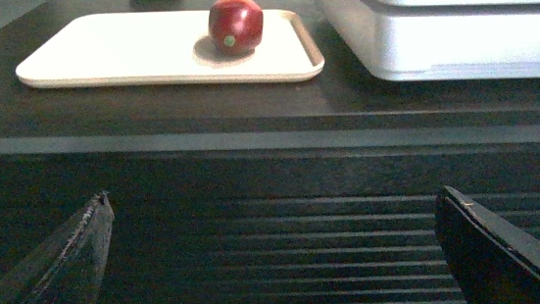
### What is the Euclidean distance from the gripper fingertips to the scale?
around 27.2 centimeters

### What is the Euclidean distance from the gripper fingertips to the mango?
around 32.2 centimeters

